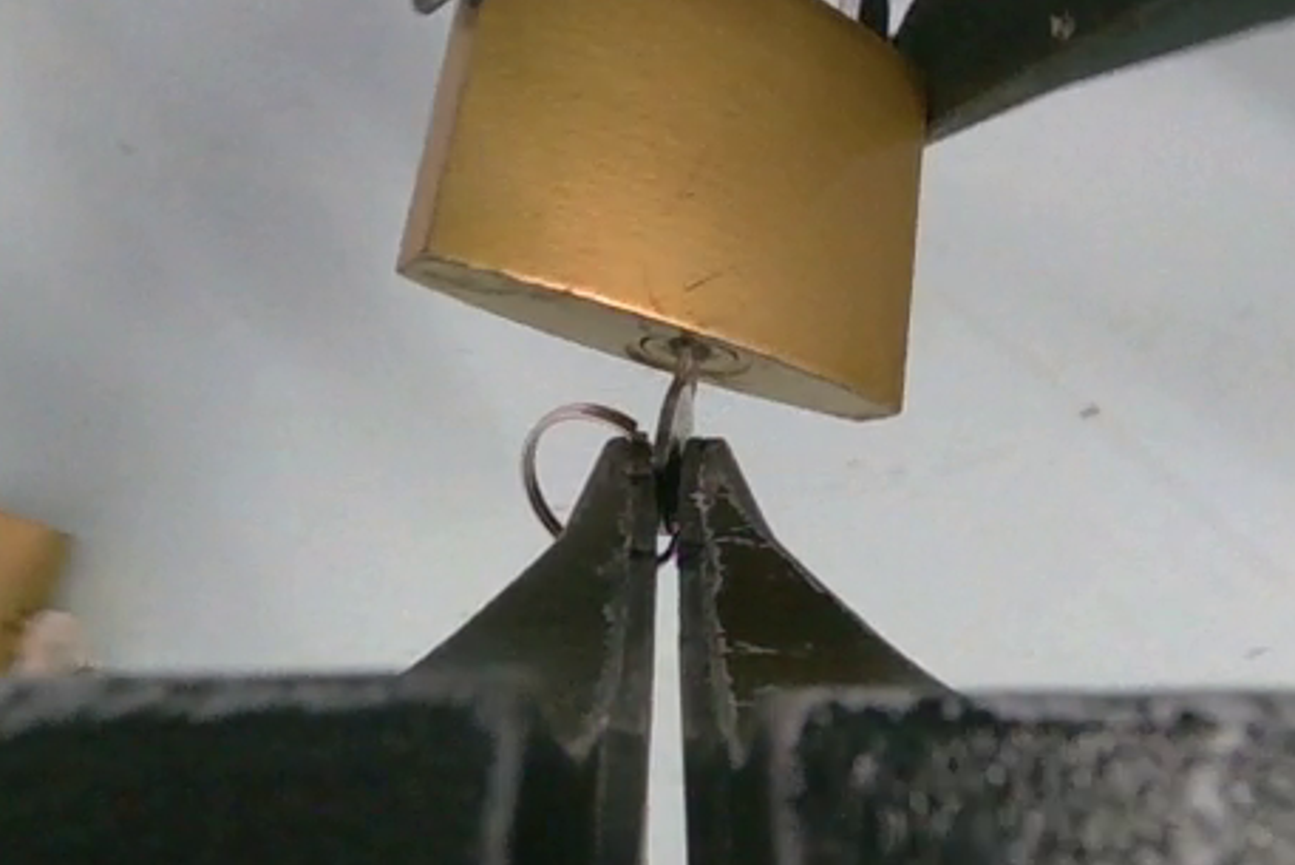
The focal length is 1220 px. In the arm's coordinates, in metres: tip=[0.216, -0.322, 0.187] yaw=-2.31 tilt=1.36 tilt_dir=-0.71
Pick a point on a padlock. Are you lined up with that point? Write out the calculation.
Padlock: pixel (661, 208)
Where the gripper would land, going straight down: (809, 719)
Gap right in the image ≈ 0.003 m
Gap up in the image ≈ 0.023 m
Image right, in the arm's axes = (cos(yaw), sin(yaw)) = (cos(-2.31), sin(-2.31)) = (-0.674, -0.739)
Image up, in the arm's axes = (-sin(yaw), cos(yaw)) = (0.739, -0.674)
Move = gap right × image right + gap up × image up = 0.003 × (-0.674, -0.739) + 0.023 × (0.739, -0.674) = (0.015, -0.018) m
Goal = tip + move = (0.216, -0.322) + (0.015, -0.018) = (0.231, -0.340) m
Distance to move = √(0.015² + (-0.018)²) = 0.023 m
Lined up (within 0.02 m)? 0.023 ≥ 0.02, so no
